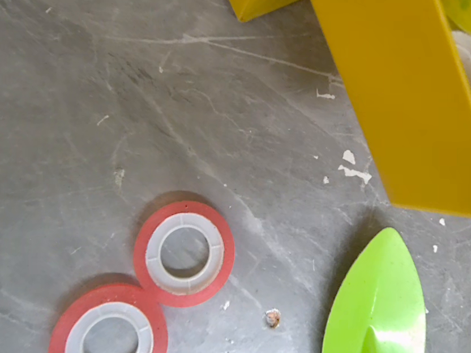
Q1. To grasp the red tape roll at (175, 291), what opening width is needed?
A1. Somewhere near 5.2 centimeters.

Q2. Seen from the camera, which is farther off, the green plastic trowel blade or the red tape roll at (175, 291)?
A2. The green plastic trowel blade, it's more distant.

